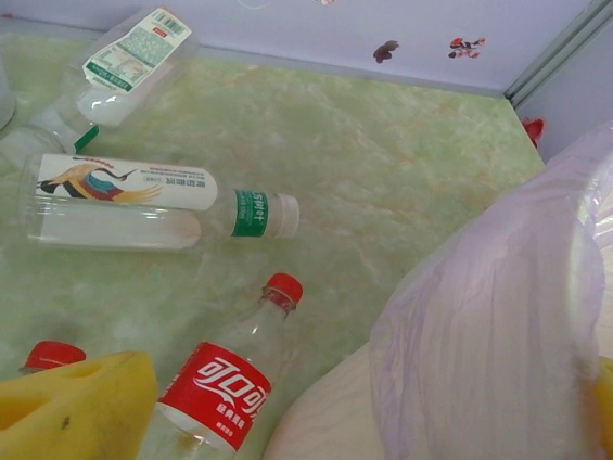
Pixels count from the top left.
Q: is the white-labelled bottle near [130, 202] to the right of the robot's gripper?
A: No.
Q: Is the red-labelled bottle near [216, 394] located at a straight-line distance of at most 400 millimetres from the gripper's fingertips?
A: Yes.
Q: Taking the red-labelled bottle near [216, 394] as the starting point, is the white-labelled bottle near [130, 202] up or down in the frame?
A: Up.
